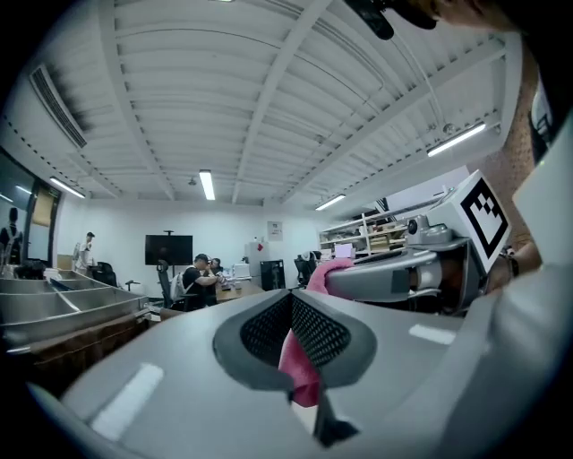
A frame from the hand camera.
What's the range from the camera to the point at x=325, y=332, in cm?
6.5
